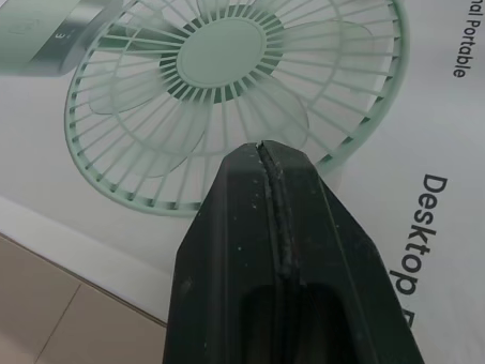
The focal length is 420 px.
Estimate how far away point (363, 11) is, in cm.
12.5
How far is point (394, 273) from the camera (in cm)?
8.4
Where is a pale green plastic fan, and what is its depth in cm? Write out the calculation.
Location: (271, 40)
Edges: (66, 130), (400, 18)
Span in the image = √((400 − 66)² + (130 − 18)²) = 352 px
Physical span ≈ 10.6 cm
Depth = focal length × physical span ÷ span in the image = 420 × 10.6 ÷ 352 = 12.6 cm
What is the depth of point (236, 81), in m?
0.125
